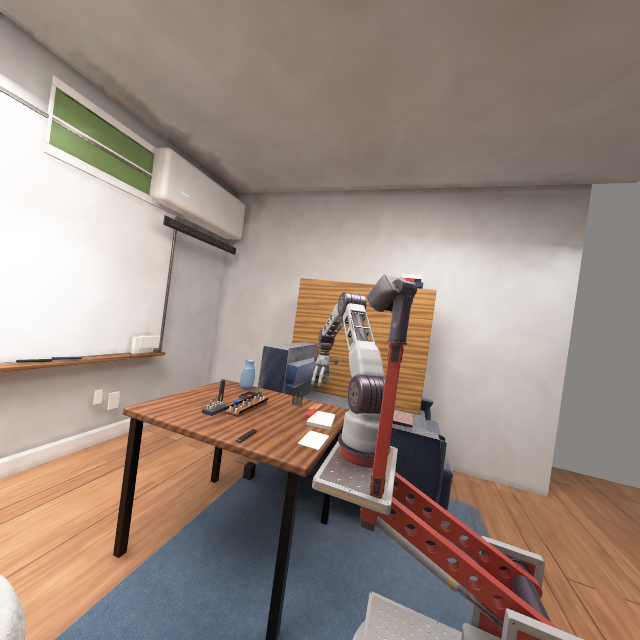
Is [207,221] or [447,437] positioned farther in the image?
[207,221]

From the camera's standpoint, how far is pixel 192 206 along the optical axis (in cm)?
272.7

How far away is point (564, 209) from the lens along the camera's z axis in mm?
2471

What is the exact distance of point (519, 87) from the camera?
1598mm

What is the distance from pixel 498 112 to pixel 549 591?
2.896m

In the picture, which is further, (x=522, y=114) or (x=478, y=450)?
(x=478, y=450)

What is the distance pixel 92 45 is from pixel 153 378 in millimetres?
2620

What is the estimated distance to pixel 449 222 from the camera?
9.109 feet

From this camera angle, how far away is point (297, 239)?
130.64 inches

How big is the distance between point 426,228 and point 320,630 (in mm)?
3059

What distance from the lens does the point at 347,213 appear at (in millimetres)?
3126

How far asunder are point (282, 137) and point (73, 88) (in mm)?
1488

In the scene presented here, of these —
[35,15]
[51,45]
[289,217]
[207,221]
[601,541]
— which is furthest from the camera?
[289,217]

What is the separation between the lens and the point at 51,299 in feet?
6.224

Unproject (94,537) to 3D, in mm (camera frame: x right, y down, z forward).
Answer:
(-1211, 1168, 1449)

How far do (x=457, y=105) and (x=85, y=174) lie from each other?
8.750 feet

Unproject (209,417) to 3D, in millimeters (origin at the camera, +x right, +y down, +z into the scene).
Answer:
(-556, 490, 1357)

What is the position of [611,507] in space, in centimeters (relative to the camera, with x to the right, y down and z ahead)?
(259.9, 167.2, 240.5)

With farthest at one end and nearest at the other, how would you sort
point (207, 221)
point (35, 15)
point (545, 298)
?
1. point (207, 221)
2. point (545, 298)
3. point (35, 15)

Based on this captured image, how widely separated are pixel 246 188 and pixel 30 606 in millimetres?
3696

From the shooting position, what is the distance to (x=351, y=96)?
5.977ft

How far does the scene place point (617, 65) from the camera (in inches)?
55.34
